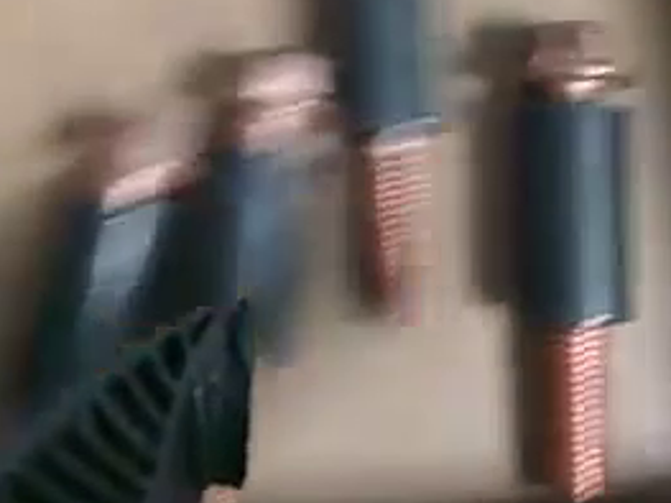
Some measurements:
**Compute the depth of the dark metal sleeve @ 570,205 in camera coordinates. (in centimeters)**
19 centimeters.

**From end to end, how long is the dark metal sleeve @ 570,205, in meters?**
Approximately 0.04 meters.

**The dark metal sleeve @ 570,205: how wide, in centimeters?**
It measures about 2 centimeters.

